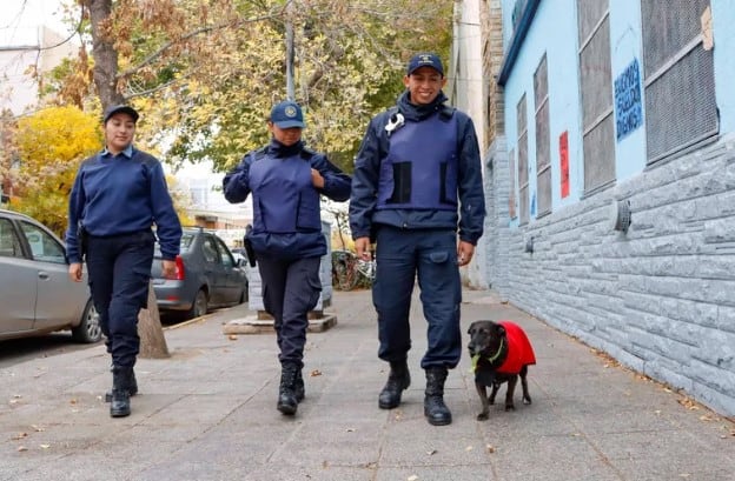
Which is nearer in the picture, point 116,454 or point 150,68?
point 116,454

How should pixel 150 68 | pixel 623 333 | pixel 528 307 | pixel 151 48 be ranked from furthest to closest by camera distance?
pixel 151 48, pixel 528 307, pixel 150 68, pixel 623 333

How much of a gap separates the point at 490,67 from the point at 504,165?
2.00 m

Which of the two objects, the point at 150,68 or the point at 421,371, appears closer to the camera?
the point at 421,371

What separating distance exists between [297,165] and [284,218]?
1.14 ft

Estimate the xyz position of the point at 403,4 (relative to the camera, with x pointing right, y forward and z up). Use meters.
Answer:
(0.64, 14.35, 4.24)

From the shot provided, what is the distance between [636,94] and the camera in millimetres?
5672

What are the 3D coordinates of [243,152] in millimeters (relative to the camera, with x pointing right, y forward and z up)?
(-3228, 20797, 2294)

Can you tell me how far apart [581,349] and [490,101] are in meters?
8.86

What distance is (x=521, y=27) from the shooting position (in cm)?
1084

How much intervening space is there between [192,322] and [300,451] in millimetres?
8023

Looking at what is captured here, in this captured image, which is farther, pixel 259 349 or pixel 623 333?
pixel 259 349

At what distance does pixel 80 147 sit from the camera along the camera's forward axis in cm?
2186

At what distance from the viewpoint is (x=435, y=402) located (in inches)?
173

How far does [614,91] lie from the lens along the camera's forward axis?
20.9 ft

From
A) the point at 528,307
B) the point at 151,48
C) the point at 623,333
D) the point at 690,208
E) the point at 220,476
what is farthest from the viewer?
the point at 151,48

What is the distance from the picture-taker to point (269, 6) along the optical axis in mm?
11672

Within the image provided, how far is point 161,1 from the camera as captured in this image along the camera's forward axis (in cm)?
711

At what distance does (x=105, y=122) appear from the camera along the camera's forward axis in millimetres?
5266

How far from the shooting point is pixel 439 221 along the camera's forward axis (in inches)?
174

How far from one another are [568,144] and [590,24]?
1488 mm

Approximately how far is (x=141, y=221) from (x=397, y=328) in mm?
1781

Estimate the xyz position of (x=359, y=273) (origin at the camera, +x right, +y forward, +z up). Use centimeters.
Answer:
(-21, 2188, -90)
